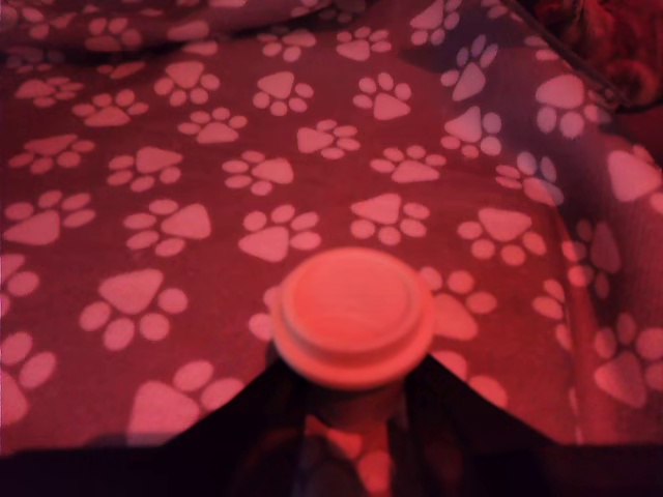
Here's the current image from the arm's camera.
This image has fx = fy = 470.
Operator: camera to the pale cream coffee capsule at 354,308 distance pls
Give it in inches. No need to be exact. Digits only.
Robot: 4
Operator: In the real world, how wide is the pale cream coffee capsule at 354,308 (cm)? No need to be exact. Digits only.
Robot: 3
